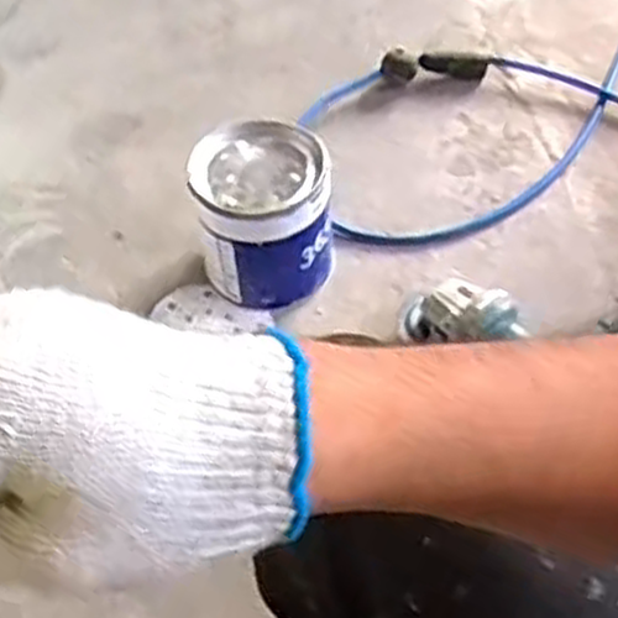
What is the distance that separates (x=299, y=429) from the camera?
254 mm

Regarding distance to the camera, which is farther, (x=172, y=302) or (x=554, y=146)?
(x=554, y=146)

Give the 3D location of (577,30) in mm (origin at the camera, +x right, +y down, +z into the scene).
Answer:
(390, -405, 1463)

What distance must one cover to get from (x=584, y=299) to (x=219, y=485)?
0.945 metres

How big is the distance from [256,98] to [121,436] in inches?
47.54

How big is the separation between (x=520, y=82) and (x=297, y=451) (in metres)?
1.185

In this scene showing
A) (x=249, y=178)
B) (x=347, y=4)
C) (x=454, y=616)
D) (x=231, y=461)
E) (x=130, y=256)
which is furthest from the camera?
(x=347, y=4)

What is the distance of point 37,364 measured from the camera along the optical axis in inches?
9.12

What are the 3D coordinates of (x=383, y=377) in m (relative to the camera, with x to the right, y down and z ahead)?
(0.021, 0.019, 0.279)

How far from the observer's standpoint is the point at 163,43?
4.776 ft

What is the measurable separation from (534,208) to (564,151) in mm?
114

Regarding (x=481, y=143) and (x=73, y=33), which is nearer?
(x=481, y=143)

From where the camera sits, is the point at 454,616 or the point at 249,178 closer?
the point at 454,616

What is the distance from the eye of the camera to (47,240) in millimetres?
1234

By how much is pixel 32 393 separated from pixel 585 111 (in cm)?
120.4

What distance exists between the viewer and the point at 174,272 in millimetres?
1152

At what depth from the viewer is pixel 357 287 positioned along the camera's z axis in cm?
112.7

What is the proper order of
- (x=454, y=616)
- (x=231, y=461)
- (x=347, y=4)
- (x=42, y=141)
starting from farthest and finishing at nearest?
1. (x=347, y=4)
2. (x=42, y=141)
3. (x=454, y=616)
4. (x=231, y=461)

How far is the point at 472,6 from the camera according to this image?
4.976ft

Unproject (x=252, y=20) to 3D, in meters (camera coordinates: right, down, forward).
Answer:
(-0.085, -0.432, 1.485)

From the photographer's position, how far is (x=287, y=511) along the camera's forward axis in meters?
0.254

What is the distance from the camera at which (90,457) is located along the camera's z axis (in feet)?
0.751

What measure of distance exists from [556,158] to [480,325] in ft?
1.240
